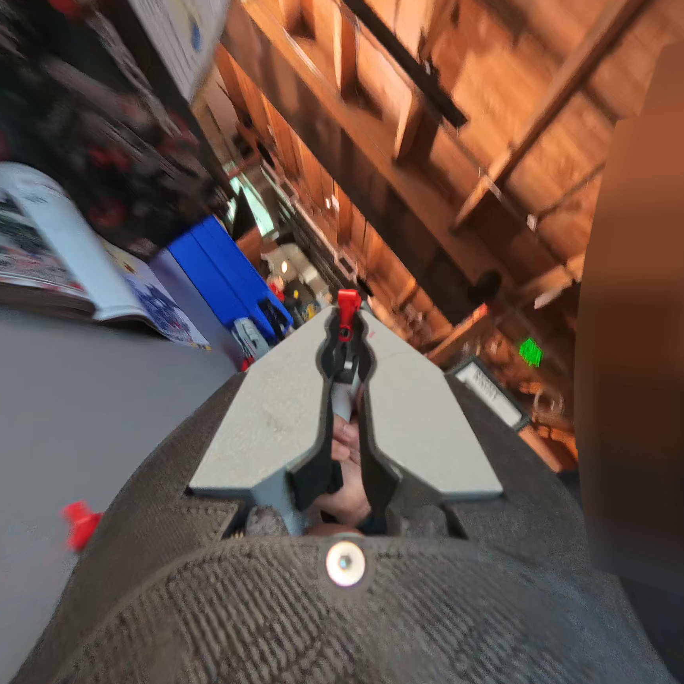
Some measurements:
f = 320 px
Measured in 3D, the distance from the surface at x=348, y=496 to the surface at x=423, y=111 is 439.1 centimetres.
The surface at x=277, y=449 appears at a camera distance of 7.2 centimetres.
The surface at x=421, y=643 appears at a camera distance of 4.2 centimetres.
